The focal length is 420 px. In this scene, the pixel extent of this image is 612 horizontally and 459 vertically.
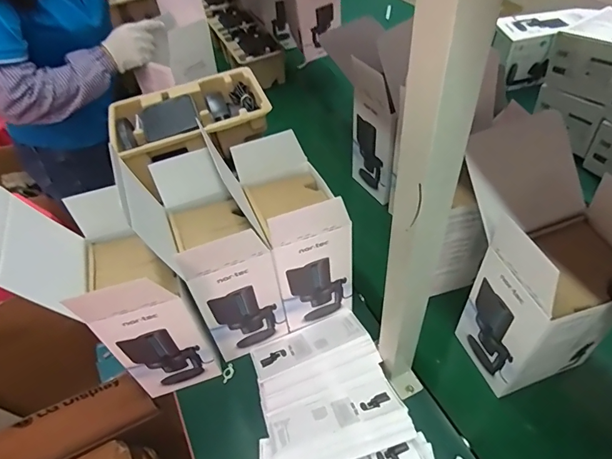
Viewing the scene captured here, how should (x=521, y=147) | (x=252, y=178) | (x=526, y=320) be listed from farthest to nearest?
(x=252, y=178) > (x=521, y=147) > (x=526, y=320)

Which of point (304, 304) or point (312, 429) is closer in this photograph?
point (312, 429)

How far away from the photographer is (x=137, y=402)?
949mm

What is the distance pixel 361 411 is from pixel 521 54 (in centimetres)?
95.0

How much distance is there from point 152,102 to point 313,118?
70.8cm

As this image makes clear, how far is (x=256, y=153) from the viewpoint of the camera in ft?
2.00

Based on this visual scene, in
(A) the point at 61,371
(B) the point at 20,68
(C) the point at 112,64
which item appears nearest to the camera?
(B) the point at 20,68

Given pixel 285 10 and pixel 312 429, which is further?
pixel 285 10

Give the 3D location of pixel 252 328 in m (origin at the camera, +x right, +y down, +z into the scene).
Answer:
(-0.083, 0.155, 0.654)

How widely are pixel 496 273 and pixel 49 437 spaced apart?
37.17 inches

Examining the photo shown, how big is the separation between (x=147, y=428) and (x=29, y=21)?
35.33 inches

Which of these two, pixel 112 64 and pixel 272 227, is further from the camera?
pixel 112 64

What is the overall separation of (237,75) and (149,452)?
34.75 inches

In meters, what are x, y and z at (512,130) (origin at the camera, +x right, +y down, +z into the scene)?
(0.271, -0.130, 0.558)

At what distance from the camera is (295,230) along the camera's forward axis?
1.725 feet

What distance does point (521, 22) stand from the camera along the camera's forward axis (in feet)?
3.51

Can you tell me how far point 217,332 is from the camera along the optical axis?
24.63 inches

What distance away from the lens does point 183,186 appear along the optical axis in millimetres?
616

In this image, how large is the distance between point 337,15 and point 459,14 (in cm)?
102.4

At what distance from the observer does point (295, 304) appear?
0.65 m

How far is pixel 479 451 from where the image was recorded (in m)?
0.72

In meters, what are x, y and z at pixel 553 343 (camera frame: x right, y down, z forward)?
(0.302, 0.140, 0.520)

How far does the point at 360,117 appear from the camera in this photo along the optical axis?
2.779ft
